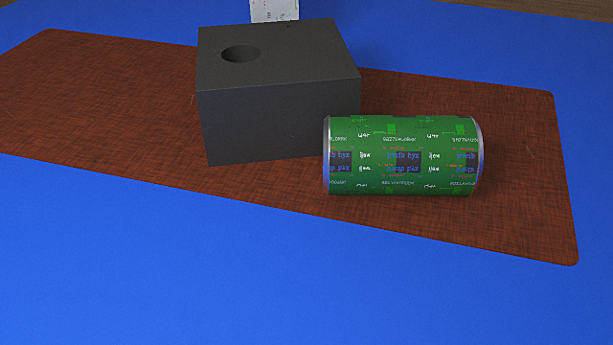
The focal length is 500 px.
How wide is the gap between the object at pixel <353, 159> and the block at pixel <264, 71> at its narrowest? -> 1.0 cm.
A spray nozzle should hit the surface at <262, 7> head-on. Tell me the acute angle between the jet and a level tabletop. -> 0°.
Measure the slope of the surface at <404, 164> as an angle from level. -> 64°.
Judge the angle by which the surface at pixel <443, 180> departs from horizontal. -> 88°.
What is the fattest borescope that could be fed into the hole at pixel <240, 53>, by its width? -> 3.7 cm.
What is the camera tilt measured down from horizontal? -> 39°.
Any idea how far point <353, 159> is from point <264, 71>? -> 11.7 cm.
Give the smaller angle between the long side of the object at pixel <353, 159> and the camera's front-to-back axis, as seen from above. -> 87°.
